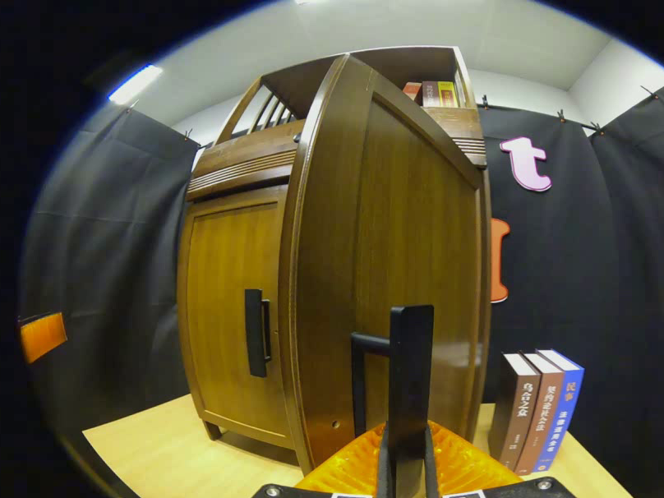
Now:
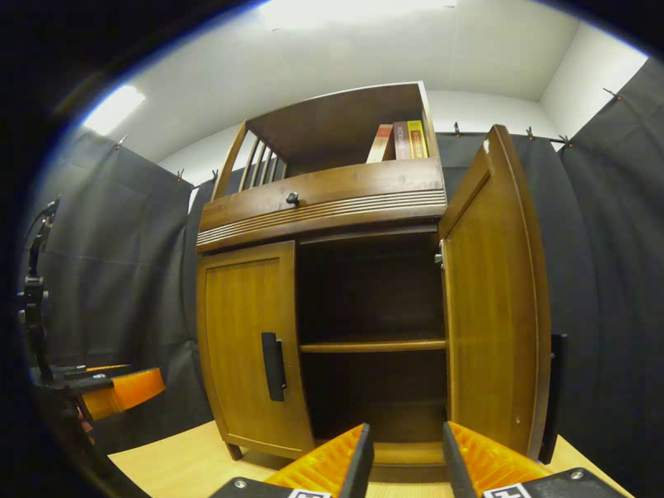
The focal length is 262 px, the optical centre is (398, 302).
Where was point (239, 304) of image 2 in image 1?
[225, 257]
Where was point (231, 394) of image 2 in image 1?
[209, 363]
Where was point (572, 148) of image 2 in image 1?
[603, 136]
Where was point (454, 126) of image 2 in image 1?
[483, 99]
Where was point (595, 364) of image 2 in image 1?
[607, 361]
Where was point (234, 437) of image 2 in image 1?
[212, 415]
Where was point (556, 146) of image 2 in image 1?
[587, 132]
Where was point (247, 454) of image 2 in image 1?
[225, 435]
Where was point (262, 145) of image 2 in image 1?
[275, 99]
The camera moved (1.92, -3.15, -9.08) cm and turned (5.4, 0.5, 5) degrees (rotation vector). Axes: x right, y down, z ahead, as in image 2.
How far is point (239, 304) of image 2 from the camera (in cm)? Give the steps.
Same point in image 1: (225, 257)
Lens distortion: too large to triangulate
Depth ≈ 47.6 cm
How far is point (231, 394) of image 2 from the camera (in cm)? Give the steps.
Same point in image 1: (209, 363)
Lens distortion: too large to triangulate
Depth ≈ 47.4 cm
